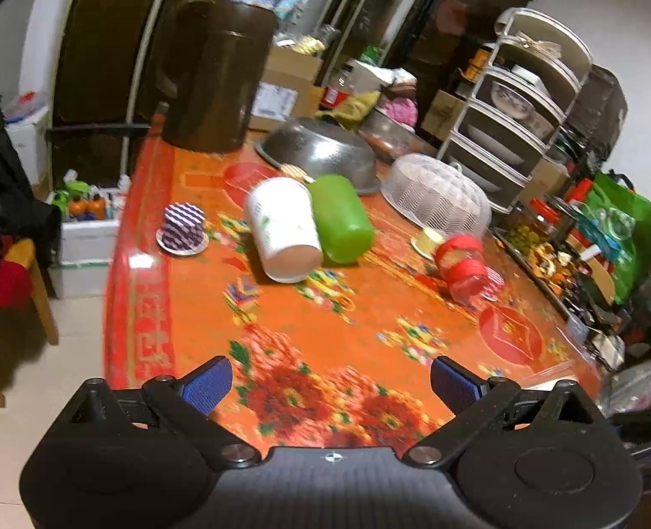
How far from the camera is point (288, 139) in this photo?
506 mm

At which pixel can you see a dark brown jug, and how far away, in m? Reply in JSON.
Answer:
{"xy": [207, 74], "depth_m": 0.391}

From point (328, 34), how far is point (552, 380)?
78.7 cm

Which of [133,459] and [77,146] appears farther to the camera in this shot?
[77,146]

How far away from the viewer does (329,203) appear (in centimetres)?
32.5

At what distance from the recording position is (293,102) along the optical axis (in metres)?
0.616

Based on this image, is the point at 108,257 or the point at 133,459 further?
the point at 108,257

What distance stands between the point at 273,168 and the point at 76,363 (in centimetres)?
88.1

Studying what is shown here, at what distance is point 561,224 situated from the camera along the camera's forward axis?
24.15 inches

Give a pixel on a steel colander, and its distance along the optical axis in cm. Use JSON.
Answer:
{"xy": [320, 154], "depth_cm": 49.8}

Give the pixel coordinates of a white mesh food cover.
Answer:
(437, 195)

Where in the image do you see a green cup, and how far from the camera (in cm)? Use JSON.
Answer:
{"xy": [341, 217], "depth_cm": 31.7}

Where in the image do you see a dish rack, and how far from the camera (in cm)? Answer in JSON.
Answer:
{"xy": [518, 117], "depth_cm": 54.6}

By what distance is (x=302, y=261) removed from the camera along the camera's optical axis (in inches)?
10.68

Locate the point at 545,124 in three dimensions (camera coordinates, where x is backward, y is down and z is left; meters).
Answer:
(-0.554, -0.340, -0.511)

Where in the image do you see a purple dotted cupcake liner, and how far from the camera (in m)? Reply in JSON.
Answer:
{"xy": [182, 227], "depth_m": 0.255}

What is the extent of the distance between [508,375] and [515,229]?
0.450 meters

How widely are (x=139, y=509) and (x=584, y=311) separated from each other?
2.404ft

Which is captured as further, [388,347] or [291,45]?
[291,45]

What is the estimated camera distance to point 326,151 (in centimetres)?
50.1

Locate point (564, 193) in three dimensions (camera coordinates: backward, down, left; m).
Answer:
(-0.889, -0.277, -0.863)

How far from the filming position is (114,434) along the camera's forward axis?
2.11 inches

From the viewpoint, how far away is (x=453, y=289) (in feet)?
1.188
